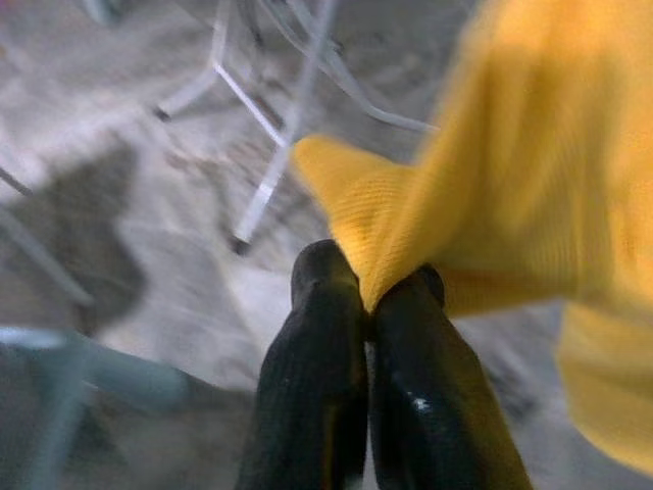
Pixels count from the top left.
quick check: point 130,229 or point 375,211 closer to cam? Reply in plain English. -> Looks like point 375,211.
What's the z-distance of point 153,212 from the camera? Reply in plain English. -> Point 153,212 sits about 93.8 cm away.
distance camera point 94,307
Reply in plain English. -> Approximately 83.0 cm.
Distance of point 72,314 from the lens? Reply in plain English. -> Close to 82.3 cm.
